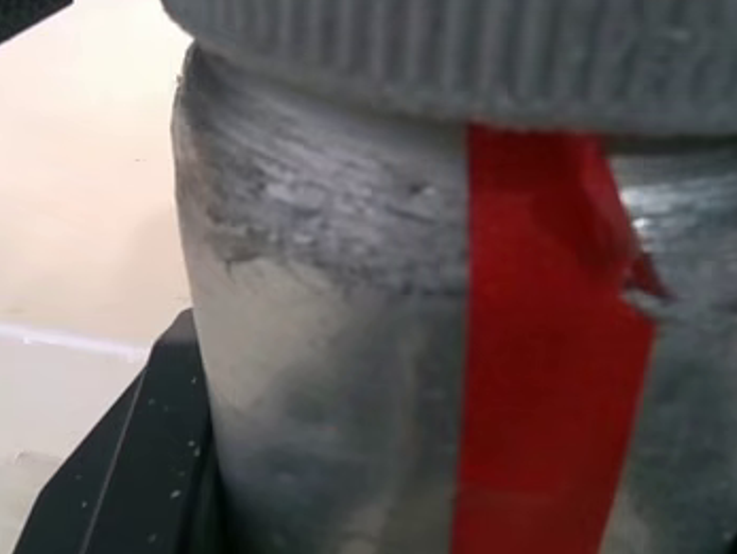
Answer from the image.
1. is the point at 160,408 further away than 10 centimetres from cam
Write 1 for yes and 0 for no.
0
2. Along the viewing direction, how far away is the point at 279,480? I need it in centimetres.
6.1 centimetres.
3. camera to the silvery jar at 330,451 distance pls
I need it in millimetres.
58 millimetres.
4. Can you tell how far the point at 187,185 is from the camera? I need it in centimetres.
6.1 centimetres.
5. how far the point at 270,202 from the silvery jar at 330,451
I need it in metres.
0.017 metres.
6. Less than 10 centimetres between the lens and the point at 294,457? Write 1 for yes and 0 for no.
1
